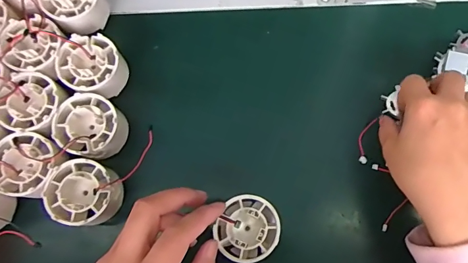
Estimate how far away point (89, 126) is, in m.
0.33
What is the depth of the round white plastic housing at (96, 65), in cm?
35.6
